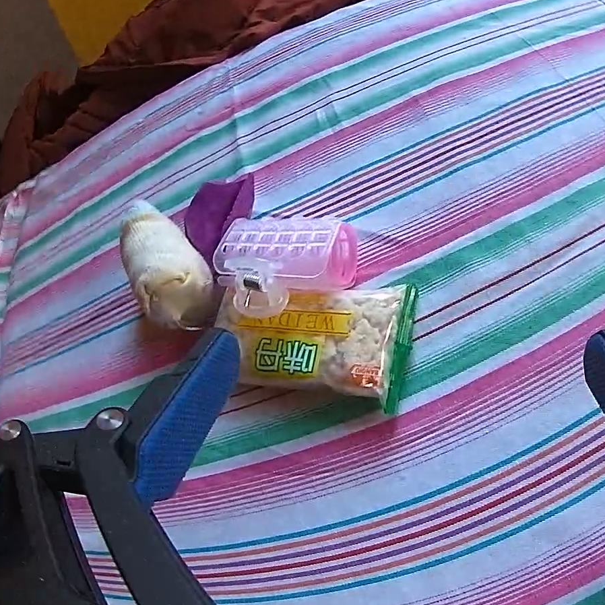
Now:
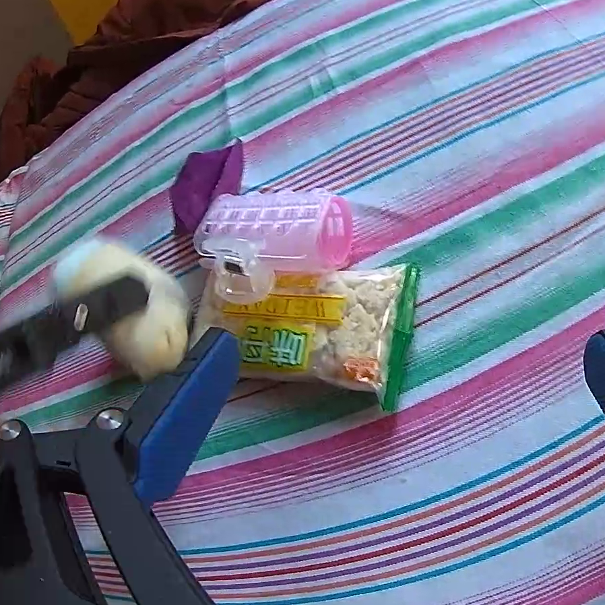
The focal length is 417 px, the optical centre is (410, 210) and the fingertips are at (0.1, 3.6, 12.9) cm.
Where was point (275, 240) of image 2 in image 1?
[289, 261]
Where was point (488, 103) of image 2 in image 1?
[481, 139]
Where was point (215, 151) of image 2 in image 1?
[228, 181]
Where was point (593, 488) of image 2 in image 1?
[575, 484]
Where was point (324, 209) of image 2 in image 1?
[334, 234]
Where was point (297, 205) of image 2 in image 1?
[309, 230]
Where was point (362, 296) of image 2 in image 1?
[367, 312]
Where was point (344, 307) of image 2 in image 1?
[351, 321]
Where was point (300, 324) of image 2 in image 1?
[310, 336]
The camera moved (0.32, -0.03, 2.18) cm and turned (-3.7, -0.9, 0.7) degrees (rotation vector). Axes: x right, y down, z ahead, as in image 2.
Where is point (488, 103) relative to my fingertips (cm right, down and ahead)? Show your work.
Match in image 1: (481, 139)
Lens distortion: small
Without the rotation = (481, 139) rotated by (3.7, 0.9, -0.7) degrees = (488, 110)
Disparity in y = 110 - 103 = 7 px, too small to triangulate
Depth ~ 22.2 cm
Right of the camera ~ 4.3 cm
Down from the camera ~ -5.9 cm
Offset = (right, down, depth) - fingertips = (4.3, -5.9, 22.2) - (0.1, 3.6, 12.9) = (4.2, -9.5, 9.3) cm
Between the fingers? no
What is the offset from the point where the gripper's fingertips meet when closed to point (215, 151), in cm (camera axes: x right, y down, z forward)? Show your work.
Match in image 1: (228, 181)
Lens distortion: too large to triangulate
Depth ~ 20.1 cm
Right of the camera ~ -10.3 cm
Down from the camera ~ -3.1 cm
Offset = (right, down, depth) - fingertips = (-10.3, -3.1, 20.1) - (0.1, 3.6, 12.9) = (-10.4, -6.7, 7.2) cm
Between the fingers? no
